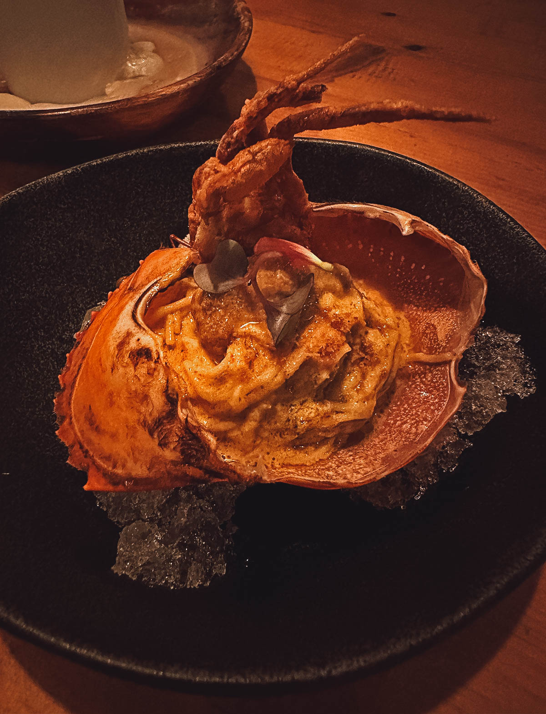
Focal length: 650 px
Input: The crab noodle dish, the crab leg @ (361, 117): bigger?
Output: The crab noodle dish.
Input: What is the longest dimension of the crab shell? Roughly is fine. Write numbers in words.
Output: Sixteen centimetres.
